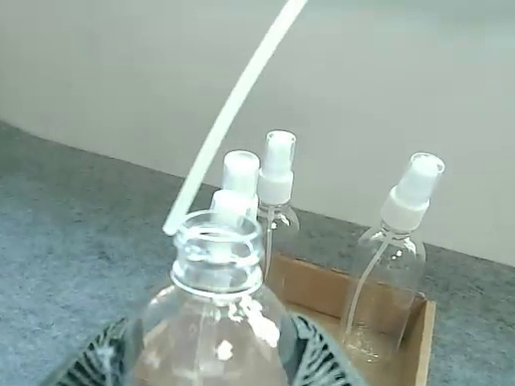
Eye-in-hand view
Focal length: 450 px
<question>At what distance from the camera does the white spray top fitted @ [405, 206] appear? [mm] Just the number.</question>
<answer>247</answer>
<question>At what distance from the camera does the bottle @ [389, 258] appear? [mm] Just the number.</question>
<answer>271</answer>
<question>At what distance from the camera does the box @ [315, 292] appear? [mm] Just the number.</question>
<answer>342</answer>
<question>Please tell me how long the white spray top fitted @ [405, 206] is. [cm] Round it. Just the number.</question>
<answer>5</answer>
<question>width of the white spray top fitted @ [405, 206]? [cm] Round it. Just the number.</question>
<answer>2</answer>
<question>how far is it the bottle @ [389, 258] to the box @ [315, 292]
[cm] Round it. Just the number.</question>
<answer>8</answer>
